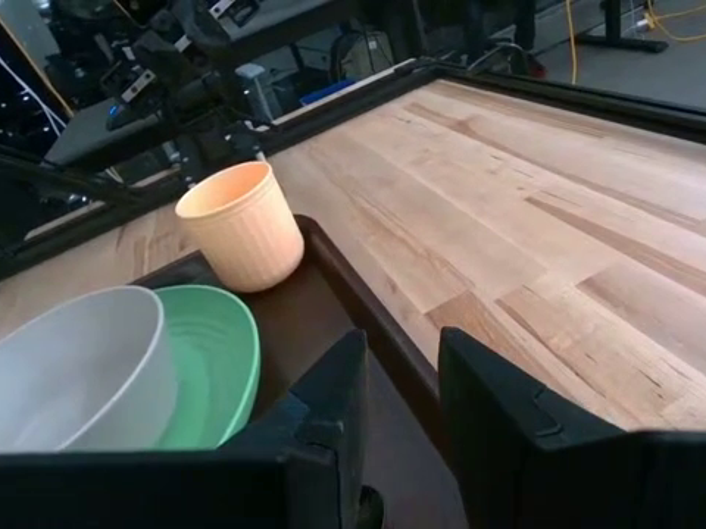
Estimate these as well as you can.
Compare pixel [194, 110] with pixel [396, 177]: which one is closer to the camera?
pixel [396, 177]
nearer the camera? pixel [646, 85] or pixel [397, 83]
pixel [397, 83]
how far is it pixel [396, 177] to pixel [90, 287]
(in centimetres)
37.4
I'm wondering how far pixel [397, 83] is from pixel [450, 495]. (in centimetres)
67.2
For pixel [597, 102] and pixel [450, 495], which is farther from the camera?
pixel [597, 102]
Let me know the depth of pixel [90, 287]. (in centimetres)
55.1
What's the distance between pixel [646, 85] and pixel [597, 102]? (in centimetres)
255.5
